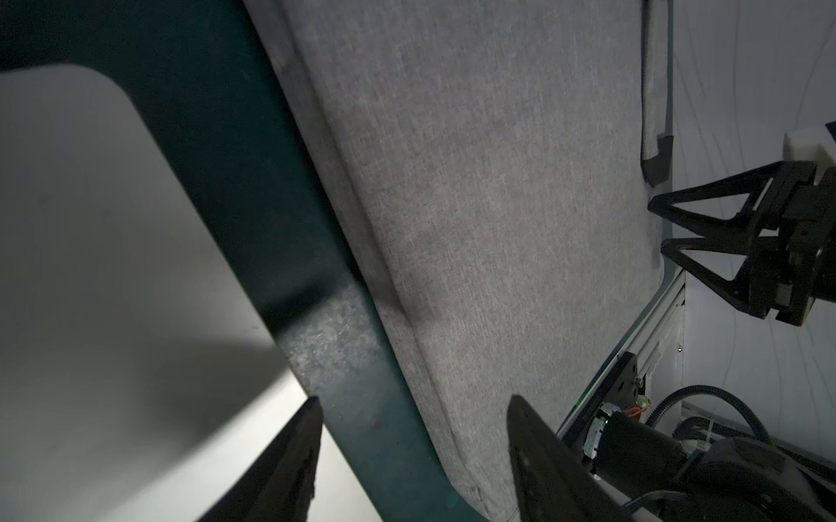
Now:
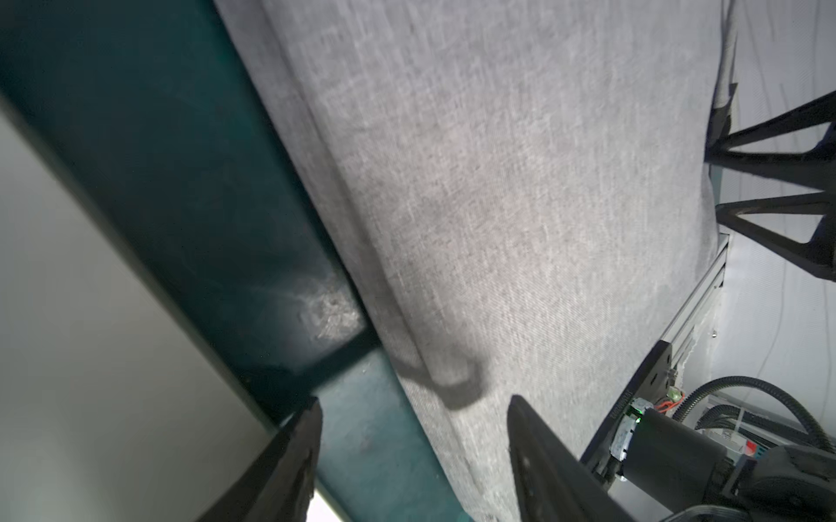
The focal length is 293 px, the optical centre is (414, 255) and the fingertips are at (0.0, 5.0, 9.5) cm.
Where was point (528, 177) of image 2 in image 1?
[491, 216]
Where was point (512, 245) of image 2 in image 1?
[481, 263]
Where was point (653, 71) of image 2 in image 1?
[583, 139]
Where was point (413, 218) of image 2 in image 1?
[413, 244]
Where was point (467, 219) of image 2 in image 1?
[449, 245]
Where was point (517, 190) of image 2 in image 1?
[483, 225]
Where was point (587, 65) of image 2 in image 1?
[530, 140]
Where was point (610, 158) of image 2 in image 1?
[552, 201]
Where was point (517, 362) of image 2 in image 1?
[488, 351]
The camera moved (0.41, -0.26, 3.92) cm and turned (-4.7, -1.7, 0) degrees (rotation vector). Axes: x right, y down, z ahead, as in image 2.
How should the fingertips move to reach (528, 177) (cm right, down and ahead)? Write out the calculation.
Match in image 1: (491, 216)
Lens distortion: small
Without the rotation = (491, 216) rotated by (4.7, 1.7, 0) degrees = (502, 191)
Parallax in x = 502 − 528 = -26 px
Pixels from centre = 502 − 414 = 88 px
Depth = (focal length × move right − pixels from centre × move ahead) ÷ parallax = (293 × 0.41 − 88 × 3.92) ÷ (-26) = (120.13 − 344.96) ÷ (-26) = -224.83 ÷ (-26) = 8.6 cm
Right of the camera ≈ 3.4 cm
Down from the camera ≈ -2.1 cm
Offset = (right, down, depth) − fingertips = (3.4, -2.1, 8.6) − (0.0, 5.0, 9.5) = (3.4, -7.1, -0.9) cm
Between the fingers? no
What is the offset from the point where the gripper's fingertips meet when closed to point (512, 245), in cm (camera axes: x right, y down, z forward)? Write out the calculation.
Match in image 1: (481, 263)
Lens distortion: small
Without the rotation = (481, 263) rotated by (4.7, 1.7, 0) degrees = (490, 239)
Parallax in x = 490 − 512 = -22 px
Pixels from centre = 490 − 414 = 76 px
Depth = (focal length × move right − pixels from centre × move ahead) ÷ parallax = (293 × 0.41 − 76 × 3.92) ÷ (-22) = (120.13 − 297.92) ÷ (-22) = -177.79 ÷ (-22) = 8.1 cm
Right of the camera = (x − centre x) × depth ÷ focal length = (512 − 414) × 8.1 ÷ 293 = 2.7 cm
Down from the camera = (y − centre y) × depth ÷ focal length = (245 − 255) × 8.1 ÷ 293 = -0.3 cm
Offset = (right, down, depth) − fingertips = (2.7, -0.3, 8.1) − (0.0, 5.0, 9.5) = (2.7, -5.3, -1.4) cm
Between the fingers? no
